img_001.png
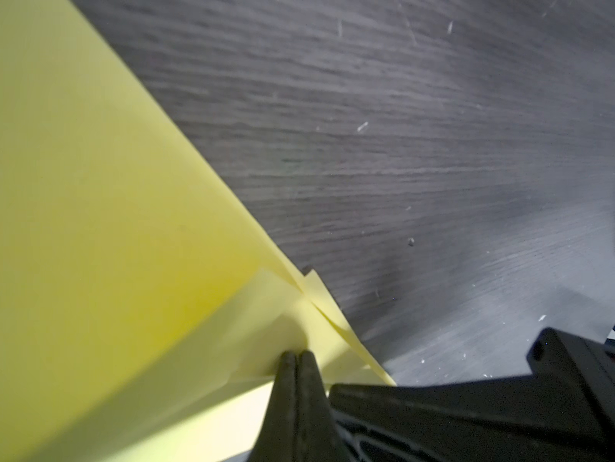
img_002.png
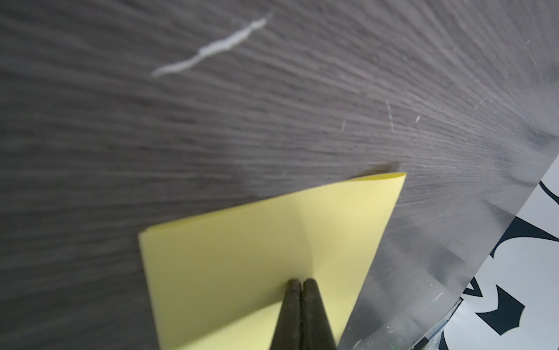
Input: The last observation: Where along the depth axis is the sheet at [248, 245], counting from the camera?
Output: The sheet at [248, 245] is at a depth of 73 mm.
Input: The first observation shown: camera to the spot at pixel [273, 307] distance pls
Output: In camera coordinates, the spot at pixel [273, 307] has a depth of 87 mm.
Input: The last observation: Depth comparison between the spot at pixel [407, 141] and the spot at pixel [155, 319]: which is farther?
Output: Between the spot at pixel [407, 141] and the spot at pixel [155, 319], the more distant from the lens is the spot at pixel [407, 141].
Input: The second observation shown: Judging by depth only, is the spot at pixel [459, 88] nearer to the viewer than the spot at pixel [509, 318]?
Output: yes
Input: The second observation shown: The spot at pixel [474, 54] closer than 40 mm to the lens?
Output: no
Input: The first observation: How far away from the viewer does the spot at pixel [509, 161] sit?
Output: The camera sees the spot at pixel [509, 161] at a depth of 126 mm.
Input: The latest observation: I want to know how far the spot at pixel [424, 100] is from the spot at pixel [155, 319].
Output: From the spot at pixel [424, 100] to the spot at pixel [155, 319] it is 114 mm.
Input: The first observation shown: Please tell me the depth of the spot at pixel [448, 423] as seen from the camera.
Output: The camera is separated from the spot at pixel [448, 423] by 80 mm.
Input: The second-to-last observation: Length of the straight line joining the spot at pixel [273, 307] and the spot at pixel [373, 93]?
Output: The spot at pixel [273, 307] and the spot at pixel [373, 93] are 70 mm apart.
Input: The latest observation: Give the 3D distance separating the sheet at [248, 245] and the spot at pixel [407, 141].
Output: The distance separating the sheet at [248, 245] and the spot at pixel [407, 141] is roughly 74 mm.
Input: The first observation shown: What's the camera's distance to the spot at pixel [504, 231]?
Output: The range from the camera to the spot at pixel [504, 231] is 149 mm.
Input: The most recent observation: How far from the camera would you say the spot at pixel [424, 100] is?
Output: The spot at pixel [424, 100] appears at a camera distance of 83 mm.
